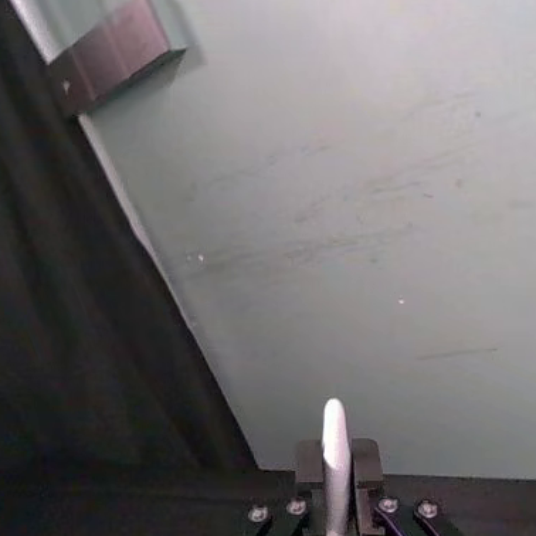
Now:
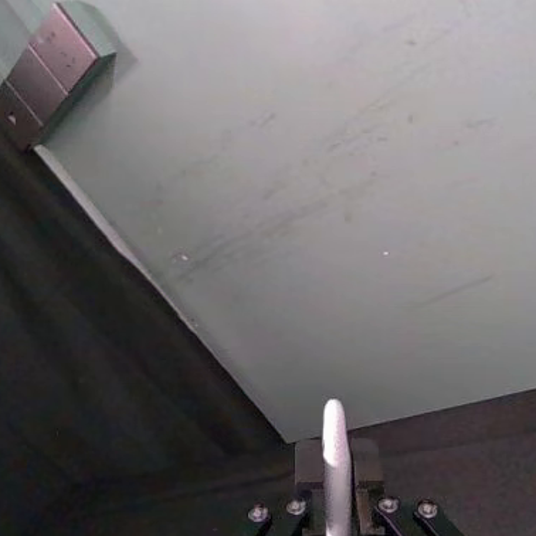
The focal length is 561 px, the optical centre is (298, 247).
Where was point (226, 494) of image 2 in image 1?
[206, 507]
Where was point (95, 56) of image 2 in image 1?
[167, 47]
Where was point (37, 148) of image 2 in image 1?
[82, 119]
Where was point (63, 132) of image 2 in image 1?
[112, 110]
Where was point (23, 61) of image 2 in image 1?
[92, 36]
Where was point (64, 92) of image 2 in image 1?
[126, 74]
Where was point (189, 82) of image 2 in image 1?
[251, 95]
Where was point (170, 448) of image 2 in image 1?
[140, 439]
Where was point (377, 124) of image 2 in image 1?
[425, 180]
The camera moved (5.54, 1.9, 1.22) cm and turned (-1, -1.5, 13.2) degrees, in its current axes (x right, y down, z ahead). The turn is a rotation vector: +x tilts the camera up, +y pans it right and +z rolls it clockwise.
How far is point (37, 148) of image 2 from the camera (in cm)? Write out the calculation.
Same point in image 1: (82, 119)
Lens distortion: small
Without the rotation = (82, 119) rotated by (1, 1.5, -13.2) degrees = (74, 161)
Shift in x = 74 - 37 = 37 px
Pixels from centre = 74 - 298 = -224 px
Depth = (focal length × move right - pixels from centre × move ahead) / shift = (561 × 5.54 - (-224) × 1.22) / 37 = (3107.94 - (-273.28)) / 37 = 3381.22 / 37 = 91.4 cm
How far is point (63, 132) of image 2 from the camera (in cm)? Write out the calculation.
Same point in image 1: (112, 110)
Lens distortion: small
Without the rotation = (112, 110) rotated by (1, 1.5, -13.2) degrees = (100, 145)
Shift in x = 100 - 63 = 37 px
Pixels from centre = 100 - 298 = -198 px
Depth = (focal length × move right - pixels from centre × move ahead) / shift = (561 × 5.54 - (-198) × 1.22) / 37 = (3107.94 - (-241.56)) / 37 = 3349.5 / 37 = 90.5 cm
